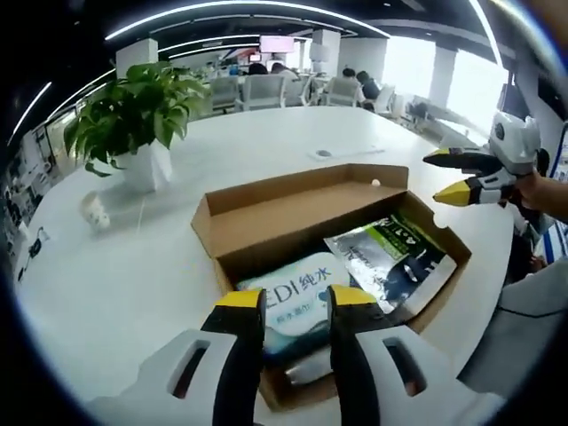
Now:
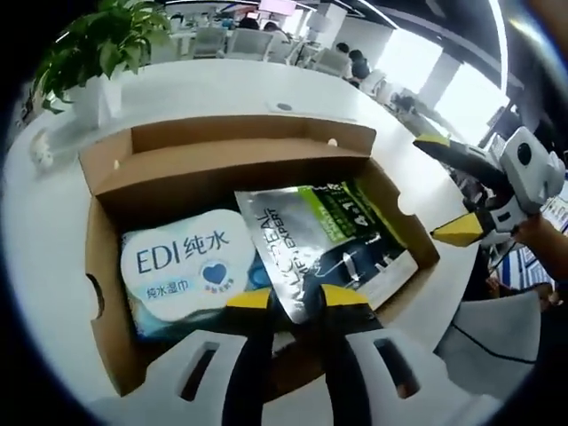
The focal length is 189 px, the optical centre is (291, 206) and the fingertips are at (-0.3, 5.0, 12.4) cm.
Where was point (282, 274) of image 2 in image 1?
[370, 286]
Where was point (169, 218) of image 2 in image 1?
[277, 264]
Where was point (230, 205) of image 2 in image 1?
[322, 248]
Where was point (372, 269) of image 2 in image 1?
[424, 272]
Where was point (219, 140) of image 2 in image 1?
[282, 197]
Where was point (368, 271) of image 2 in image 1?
[422, 274]
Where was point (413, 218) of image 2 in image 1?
[447, 230]
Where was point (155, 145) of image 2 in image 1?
[229, 208]
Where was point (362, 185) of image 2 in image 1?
[405, 213]
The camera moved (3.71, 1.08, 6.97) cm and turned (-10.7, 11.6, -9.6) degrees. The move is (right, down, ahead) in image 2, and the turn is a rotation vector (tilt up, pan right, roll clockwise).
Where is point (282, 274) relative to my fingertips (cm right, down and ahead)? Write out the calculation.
Same point in image 1: (370, 286)
Lens distortion: too large to triangulate
Estimated depth ≈ 12.2 cm
Right of the camera ≈ -0.7 cm
Down from the camera ≈ 4.6 cm
From the fingertips = (right, down, depth) - fingertips = (-0.7, 4.6, 12.2) - (-0.3, 5.0, 12.4) = (-0.4, -0.4, -0.2) cm
Between the fingers? yes
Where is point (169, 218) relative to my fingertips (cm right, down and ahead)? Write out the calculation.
Same point in image 1: (277, 264)
Lens distortion: too large to triangulate
Estimated depth ≈ 13.8 cm
Right of the camera ≈ -10.6 cm
Down from the camera ≈ 1.1 cm
From the fingertips = (right, down, depth) - fingertips = (-10.6, 1.1, 13.8) - (-0.3, 5.0, 12.4) = (-10.3, -3.9, 1.4) cm
Between the fingers? no
